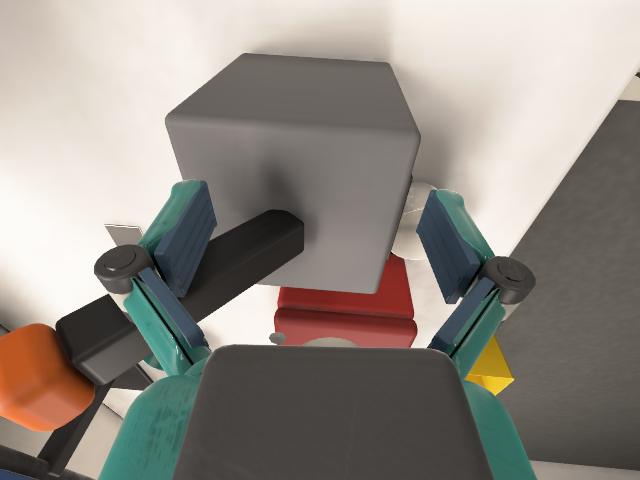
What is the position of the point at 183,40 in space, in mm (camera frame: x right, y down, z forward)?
(-116, -170, 251)

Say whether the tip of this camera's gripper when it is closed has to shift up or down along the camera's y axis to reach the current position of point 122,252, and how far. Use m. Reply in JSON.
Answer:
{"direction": "down", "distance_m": 0.019}

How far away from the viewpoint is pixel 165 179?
1.143 feet

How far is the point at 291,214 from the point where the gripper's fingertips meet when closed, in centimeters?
4.3

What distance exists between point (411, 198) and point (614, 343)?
2.488 meters

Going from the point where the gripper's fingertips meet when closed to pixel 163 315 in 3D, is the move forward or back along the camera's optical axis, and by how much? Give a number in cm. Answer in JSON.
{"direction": "back", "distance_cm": 5.8}

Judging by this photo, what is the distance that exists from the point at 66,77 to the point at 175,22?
0.128 metres

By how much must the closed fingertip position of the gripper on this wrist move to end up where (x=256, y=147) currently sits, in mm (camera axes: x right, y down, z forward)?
(-32, -32, 15)

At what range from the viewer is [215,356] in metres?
0.035

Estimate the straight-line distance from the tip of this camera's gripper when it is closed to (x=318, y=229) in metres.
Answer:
0.051

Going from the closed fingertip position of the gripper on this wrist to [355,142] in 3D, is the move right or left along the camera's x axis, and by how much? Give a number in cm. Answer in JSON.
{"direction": "right", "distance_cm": 1.8}

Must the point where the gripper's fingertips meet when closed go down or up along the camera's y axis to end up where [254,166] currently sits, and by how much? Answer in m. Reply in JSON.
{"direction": "up", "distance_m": 0.024}

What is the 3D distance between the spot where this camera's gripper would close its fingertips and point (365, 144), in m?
0.041

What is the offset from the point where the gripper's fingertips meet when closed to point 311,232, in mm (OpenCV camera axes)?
(-5, 11, 52)

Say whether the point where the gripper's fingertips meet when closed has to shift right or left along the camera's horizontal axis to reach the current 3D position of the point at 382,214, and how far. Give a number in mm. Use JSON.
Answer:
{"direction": "right", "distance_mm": 38}

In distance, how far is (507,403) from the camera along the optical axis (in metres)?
2.652

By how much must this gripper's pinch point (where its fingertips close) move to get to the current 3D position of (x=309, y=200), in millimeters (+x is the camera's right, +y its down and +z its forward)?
(-6, -7, 36)

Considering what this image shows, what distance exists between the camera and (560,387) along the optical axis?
7.736 feet

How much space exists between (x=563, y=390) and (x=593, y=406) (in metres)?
0.494

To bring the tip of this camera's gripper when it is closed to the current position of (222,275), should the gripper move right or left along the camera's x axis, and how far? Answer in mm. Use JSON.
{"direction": "left", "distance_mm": 47}
